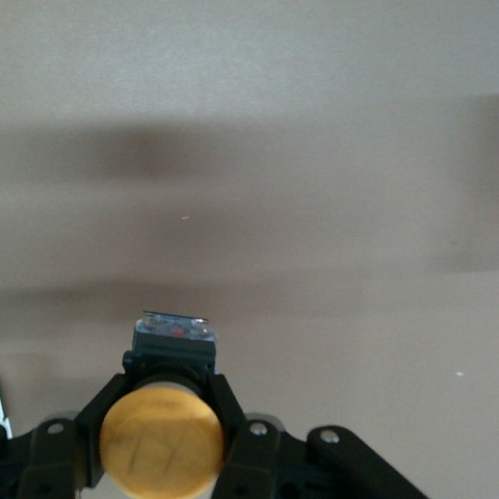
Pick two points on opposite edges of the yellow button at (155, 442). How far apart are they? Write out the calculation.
True size ≈ 3.8 cm
Edge pixels: (100, 442), (222, 442)
Size in the image = 222 − 100 = 122 px
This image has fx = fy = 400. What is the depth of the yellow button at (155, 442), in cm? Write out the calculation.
Distance from the camera = focal length × true size ÷ size in the image = 400 × 3.8 ÷ 122 = 12.5 cm
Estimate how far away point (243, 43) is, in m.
0.213
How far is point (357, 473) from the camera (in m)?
0.096
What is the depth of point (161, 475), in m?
0.121
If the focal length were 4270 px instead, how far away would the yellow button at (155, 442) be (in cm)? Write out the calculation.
Distance from the camera = focal length × true size ÷ size in the image = 4270 × 3.8 ÷ 122 = 133.0 cm
